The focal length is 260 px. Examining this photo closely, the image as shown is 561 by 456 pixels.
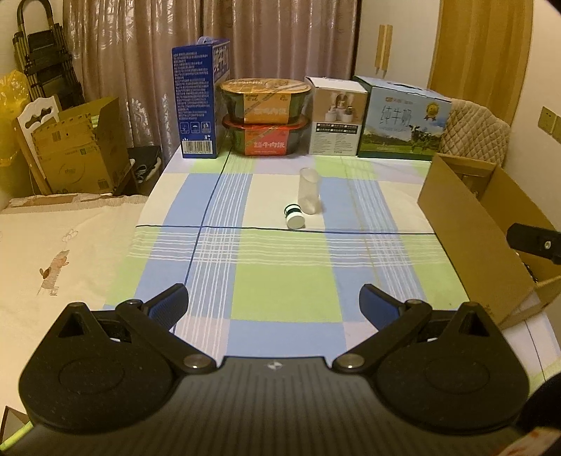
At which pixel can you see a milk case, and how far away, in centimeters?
(403,119), 59.0 centimeters

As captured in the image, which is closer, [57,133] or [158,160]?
[57,133]

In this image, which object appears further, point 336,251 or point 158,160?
point 158,160

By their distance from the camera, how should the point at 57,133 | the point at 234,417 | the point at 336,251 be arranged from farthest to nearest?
the point at 57,133 > the point at 336,251 > the point at 234,417

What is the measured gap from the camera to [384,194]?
1.792ft

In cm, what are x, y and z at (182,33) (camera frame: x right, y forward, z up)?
(-53.8, 116.3, 109.7)

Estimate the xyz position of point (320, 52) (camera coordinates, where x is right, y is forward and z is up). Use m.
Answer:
(0.270, 1.290, 0.998)

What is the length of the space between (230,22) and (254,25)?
144mm

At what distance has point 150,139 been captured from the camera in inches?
63.38

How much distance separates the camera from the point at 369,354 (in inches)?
2.46

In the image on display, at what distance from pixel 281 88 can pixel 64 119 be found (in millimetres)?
1126

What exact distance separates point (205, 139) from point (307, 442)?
626 mm

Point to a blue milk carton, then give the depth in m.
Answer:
[201,102], 0.524 m

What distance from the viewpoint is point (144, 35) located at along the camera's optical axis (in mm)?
1136

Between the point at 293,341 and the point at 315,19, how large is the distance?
1.54 metres

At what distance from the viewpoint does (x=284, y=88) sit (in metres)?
0.53

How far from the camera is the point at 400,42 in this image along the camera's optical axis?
0.77 metres

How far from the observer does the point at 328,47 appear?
1289 mm

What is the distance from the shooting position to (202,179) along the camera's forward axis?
1.827 feet

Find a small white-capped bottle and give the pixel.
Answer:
(293,216)

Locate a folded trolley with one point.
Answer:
(46, 59)

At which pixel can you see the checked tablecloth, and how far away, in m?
[280, 280], 0.375 m

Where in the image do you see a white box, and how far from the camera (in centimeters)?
(336, 117), 58.9 centimeters
